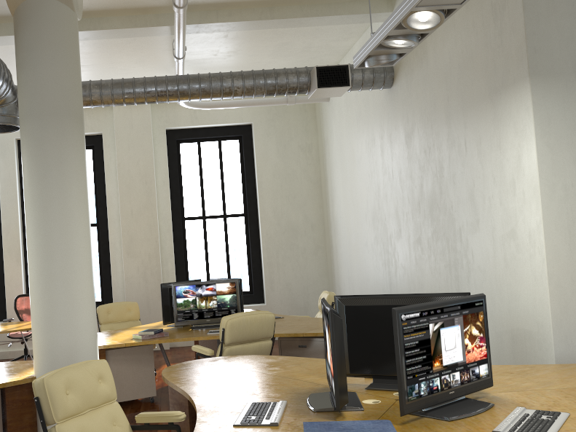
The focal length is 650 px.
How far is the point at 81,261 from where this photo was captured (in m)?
4.88

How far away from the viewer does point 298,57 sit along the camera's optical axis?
978cm

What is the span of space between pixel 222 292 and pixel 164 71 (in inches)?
153

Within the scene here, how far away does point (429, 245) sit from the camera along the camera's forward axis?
7.24 meters

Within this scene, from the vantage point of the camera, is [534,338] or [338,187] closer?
[534,338]

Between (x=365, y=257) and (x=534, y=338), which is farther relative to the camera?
(x=365, y=257)

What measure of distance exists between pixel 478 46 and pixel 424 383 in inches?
144

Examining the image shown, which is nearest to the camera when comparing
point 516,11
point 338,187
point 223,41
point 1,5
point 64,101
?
point 64,101

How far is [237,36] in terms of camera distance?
8529 millimetres

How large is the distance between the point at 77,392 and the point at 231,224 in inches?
639

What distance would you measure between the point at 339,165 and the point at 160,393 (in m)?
4.89

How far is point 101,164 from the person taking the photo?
1151 centimetres

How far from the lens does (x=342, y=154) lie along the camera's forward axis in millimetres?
10446

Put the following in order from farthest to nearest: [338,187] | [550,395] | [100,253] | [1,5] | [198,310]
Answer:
[100,253], [338,187], [198,310], [1,5], [550,395]

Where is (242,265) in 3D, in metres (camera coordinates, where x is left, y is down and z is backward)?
(1.41, 1.51, -19.74)

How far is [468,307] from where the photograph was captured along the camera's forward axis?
3580 millimetres

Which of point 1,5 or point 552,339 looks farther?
point 1,5

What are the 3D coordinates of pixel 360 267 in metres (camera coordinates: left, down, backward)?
(-1.05, 0.77, -9.84)

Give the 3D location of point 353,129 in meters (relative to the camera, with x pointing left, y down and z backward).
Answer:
(-0.93, -1.27, -9.77)

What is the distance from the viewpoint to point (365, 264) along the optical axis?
379 inches

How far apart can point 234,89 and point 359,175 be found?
2.71 m

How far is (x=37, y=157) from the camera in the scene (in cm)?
481

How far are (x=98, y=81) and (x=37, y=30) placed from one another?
8.53 ft
